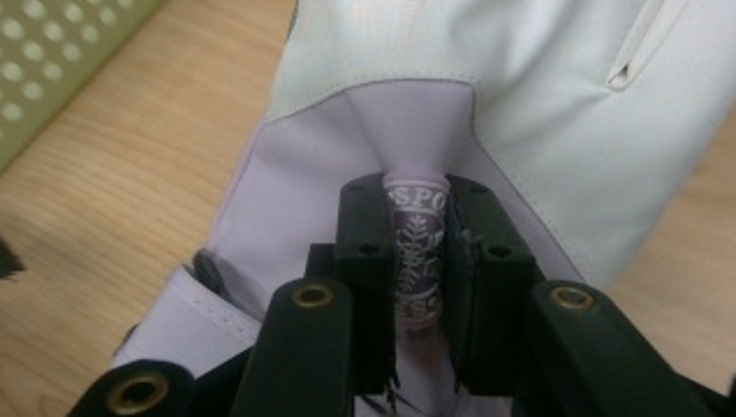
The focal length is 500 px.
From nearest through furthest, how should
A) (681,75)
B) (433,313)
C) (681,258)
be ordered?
(433,313) < (681,75) < (681,258)

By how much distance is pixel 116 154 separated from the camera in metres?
0.267

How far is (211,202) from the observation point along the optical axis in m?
0.247

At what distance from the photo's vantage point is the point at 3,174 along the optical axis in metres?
0.268

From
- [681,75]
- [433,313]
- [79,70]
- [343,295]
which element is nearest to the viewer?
[343,295]

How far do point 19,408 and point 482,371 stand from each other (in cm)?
22.0

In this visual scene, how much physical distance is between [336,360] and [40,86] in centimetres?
28.0

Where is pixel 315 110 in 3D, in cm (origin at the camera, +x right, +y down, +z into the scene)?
(-1.2, -2.2, 11.3)

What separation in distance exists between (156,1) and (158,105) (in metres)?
0.080

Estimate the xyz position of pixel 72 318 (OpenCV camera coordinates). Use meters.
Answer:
(-0.134, 0.050, 0.228)

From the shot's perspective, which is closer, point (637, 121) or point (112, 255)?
point (637, 121)

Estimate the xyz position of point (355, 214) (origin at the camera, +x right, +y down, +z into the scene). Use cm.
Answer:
(-0.2, 0.1, 8.9)

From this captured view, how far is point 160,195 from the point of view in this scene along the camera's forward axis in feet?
0.826

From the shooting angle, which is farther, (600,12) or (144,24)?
(144,24)

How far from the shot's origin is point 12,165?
0.885 feet

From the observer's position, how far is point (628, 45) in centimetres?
11.9

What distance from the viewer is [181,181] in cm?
25.4

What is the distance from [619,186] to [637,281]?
0.348ft

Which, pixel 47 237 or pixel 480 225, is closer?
pixel 480 225

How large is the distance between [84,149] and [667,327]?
0.957ft

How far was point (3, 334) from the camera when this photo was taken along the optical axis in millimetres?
227

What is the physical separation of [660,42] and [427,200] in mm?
71

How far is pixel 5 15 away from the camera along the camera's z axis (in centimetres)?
23.3
